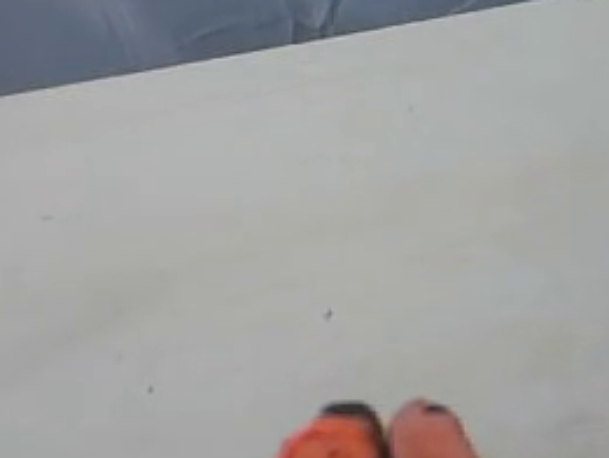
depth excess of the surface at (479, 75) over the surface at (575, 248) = 0.122 m.
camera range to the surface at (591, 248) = 0.537 m.
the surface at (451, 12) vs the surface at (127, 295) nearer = The surface at (127, 295).
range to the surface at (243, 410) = 0.488 m.
